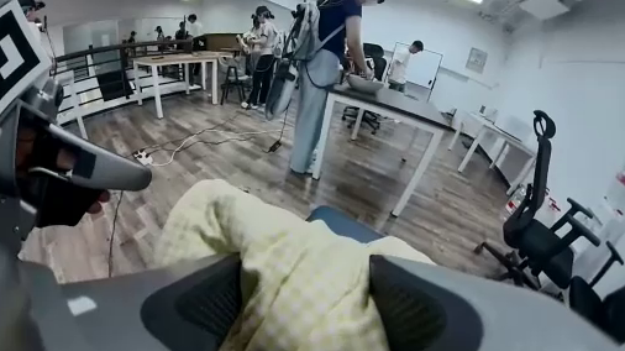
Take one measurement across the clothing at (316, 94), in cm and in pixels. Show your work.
Real size ~ 86.4 cm
Edges: (309, 167), (321, 49)
Size in the image = sqrt((321 - 309)**2 + (167 - 49)**2) = 119 px
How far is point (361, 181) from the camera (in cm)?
157.3
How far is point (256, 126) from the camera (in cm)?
212.3
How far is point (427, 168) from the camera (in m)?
1.996
